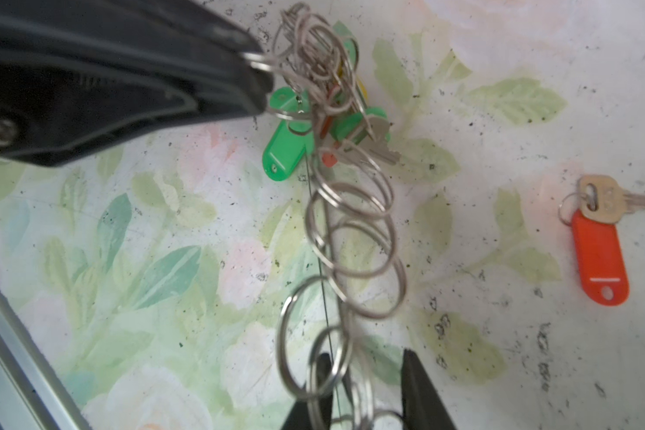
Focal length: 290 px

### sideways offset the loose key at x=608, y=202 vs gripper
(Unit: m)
Estimate: 0.132 m to the right.

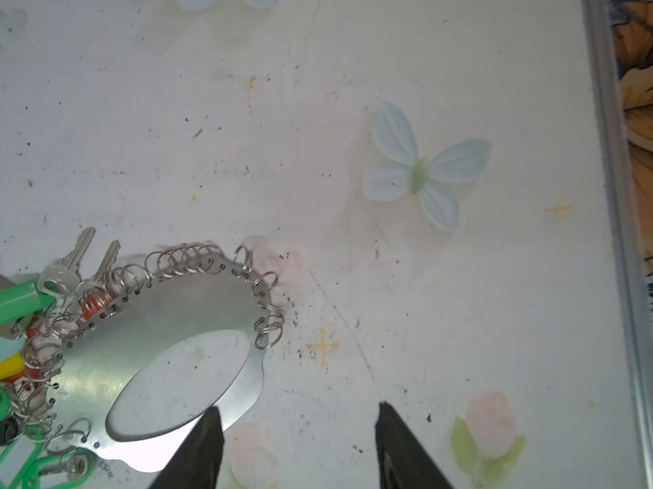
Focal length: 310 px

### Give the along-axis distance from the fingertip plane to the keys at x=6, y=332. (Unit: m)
0.114 m from the fingertips.

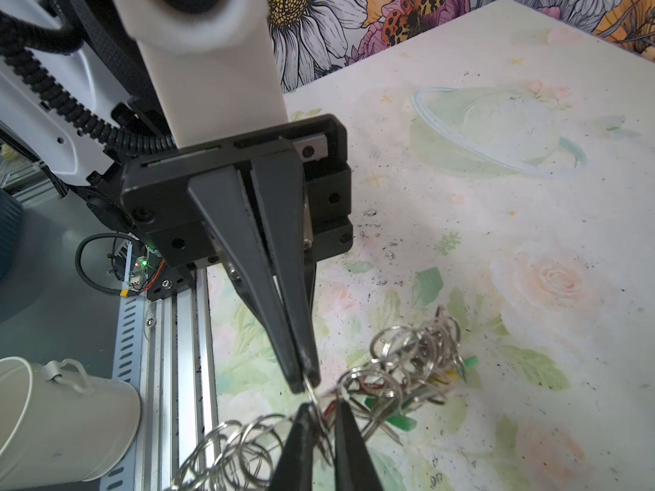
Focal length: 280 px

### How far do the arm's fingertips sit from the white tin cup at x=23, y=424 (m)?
0.264 m away.

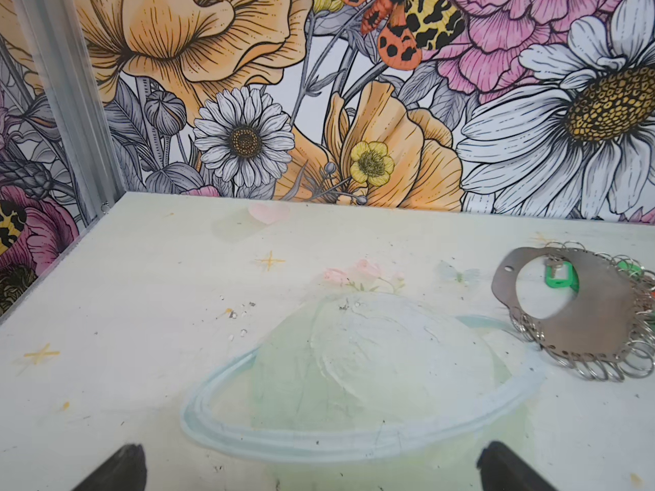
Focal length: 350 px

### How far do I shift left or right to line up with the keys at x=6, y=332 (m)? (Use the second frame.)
About 0.209 m to the left.

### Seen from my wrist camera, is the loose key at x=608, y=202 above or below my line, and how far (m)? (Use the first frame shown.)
Jog 0.016 m up.

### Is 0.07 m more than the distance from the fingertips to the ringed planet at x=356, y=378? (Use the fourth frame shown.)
No.

